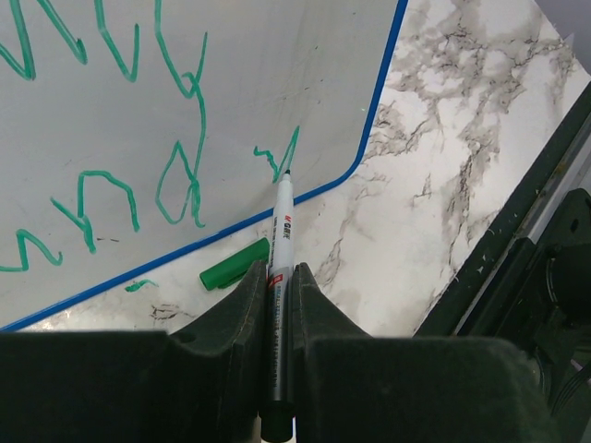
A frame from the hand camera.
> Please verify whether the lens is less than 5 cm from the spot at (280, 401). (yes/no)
No
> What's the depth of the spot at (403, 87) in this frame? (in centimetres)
28.8
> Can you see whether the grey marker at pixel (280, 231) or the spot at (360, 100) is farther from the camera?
spot at (360, 100)
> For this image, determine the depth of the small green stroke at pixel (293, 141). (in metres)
0.182
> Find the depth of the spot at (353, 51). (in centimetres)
16.7
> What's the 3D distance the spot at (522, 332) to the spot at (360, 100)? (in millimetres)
213
